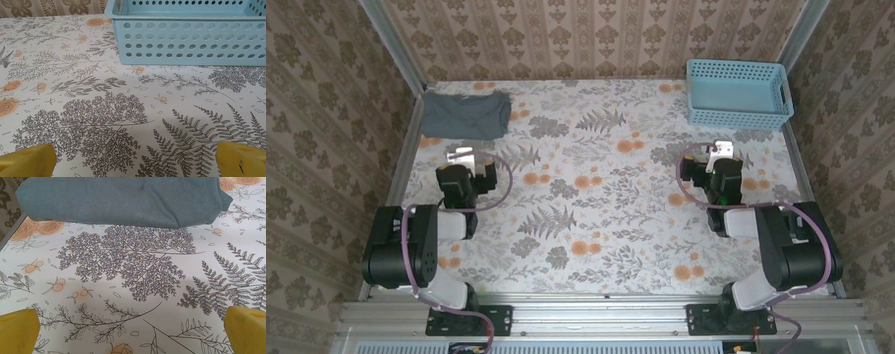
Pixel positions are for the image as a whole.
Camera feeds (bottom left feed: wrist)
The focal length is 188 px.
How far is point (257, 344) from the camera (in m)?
0.07
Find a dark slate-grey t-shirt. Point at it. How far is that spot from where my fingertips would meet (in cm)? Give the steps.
Where the fingertips would meet: at (131, 316), depth ≈ 9.4 cm
Dark slate-grey t-shirt: at (125, 185), depth ≈ 22.3 cm
Forward = object depth - fingertip depth = 22.3 - 9.4 = 12.9 cm
Right of the fingertips ≈ -0.3 cm
Down from the fingertips ≈ -10.9 cm
Total distance = √(forward² + right² + down²) = √(12.9² + (-0.3)² + (-10.9)²) = 16.9 cm
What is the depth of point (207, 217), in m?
0.20
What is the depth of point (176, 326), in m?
0.15
